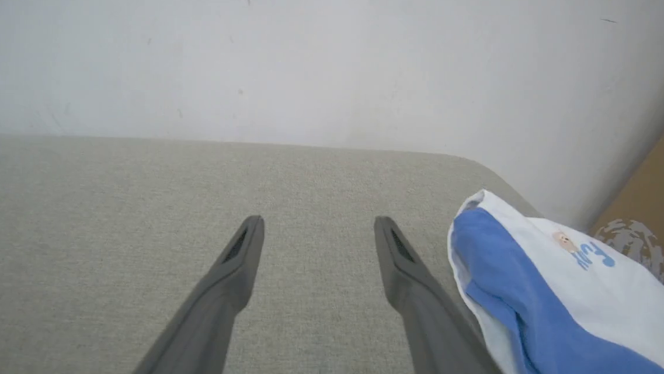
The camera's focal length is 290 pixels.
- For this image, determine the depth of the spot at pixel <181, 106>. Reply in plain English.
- From the look of it, the spot at pixel <181, 106> is 54.3 cm from the camera.
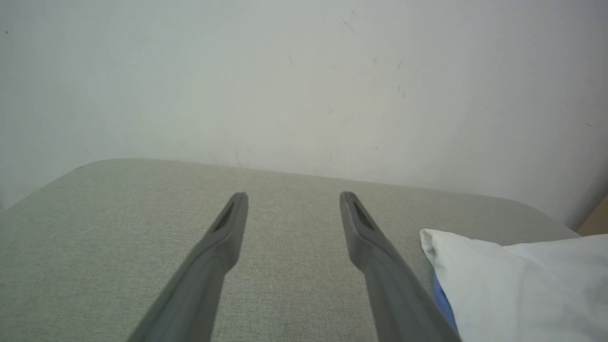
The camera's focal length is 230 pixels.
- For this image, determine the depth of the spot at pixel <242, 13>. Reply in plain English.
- From the look of it, the spot at pixel <242, 13> is 48.4 cm from the camera.
